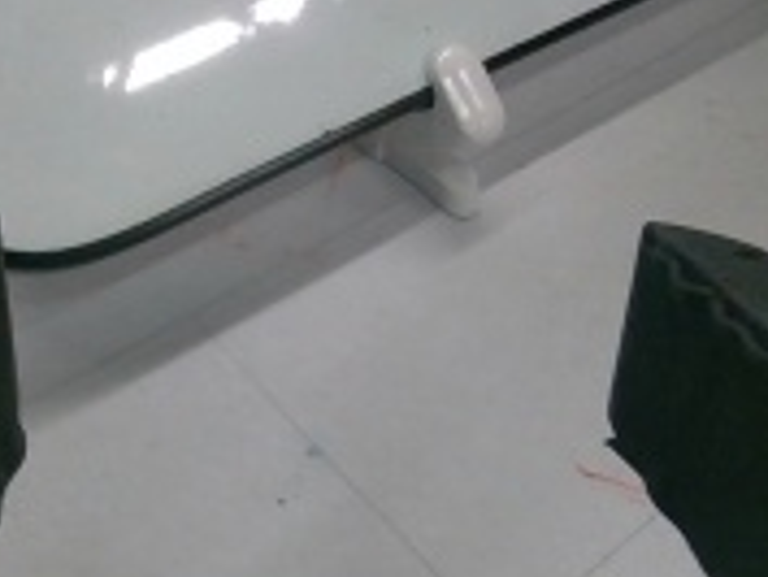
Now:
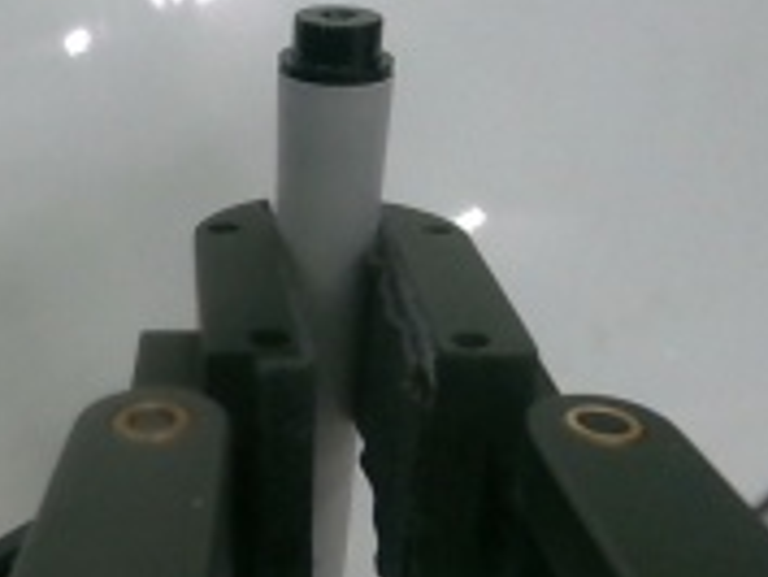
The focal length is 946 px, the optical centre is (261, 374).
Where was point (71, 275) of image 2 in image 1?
out of view
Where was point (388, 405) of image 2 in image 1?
on the gripper
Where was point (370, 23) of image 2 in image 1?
out of view
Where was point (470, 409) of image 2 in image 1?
on the gripper
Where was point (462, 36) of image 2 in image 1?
out of view
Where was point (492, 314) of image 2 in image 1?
on the gripper
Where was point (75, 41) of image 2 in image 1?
out of view
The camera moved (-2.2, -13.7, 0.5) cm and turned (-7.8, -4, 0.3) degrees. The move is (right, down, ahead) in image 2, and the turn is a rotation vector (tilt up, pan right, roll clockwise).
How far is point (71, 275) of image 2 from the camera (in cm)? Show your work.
In image 1: out of view, so can't triangulate
Estimated depth: about 14.3 cm
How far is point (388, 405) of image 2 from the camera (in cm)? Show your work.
In image 1: it moves with the camera, so can't triangulate
Estimated depth: about 9.5 cm
